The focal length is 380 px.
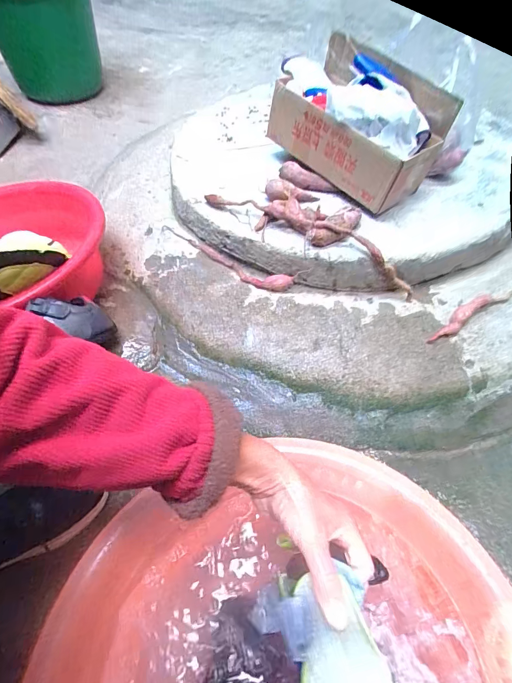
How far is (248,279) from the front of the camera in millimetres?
666

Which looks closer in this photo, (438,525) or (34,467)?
(34,467)

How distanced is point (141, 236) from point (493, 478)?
0.752 m

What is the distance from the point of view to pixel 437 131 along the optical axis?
0.631m

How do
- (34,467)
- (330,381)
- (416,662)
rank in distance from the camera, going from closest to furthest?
1. (34,467)
2. (416,662)
3. (330,381)

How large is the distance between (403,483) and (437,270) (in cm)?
38.7

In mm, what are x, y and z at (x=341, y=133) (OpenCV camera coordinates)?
(137, -334, 607)

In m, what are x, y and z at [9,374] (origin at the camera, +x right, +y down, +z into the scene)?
(-0.151, 0.020, 0.231)

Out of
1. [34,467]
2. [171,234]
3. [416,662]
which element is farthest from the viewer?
[171,234]

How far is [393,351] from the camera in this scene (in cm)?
61.1

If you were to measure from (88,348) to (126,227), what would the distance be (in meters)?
0.579

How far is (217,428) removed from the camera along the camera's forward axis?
11.81 inches

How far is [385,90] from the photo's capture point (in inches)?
24.21

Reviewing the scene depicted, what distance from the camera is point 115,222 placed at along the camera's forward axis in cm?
80.0

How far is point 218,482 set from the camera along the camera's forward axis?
0.295 metres

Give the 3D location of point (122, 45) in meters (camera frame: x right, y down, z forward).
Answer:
(-0.528, -1.170, 1.493)

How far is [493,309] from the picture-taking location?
654 mm

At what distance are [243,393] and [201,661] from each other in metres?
0.338

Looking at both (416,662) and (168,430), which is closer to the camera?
(168,430)

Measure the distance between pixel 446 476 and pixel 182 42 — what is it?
184.1cm

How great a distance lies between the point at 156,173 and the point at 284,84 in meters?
0.348

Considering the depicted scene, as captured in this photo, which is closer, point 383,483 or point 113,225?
point 383,483

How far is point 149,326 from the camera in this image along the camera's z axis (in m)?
0.683
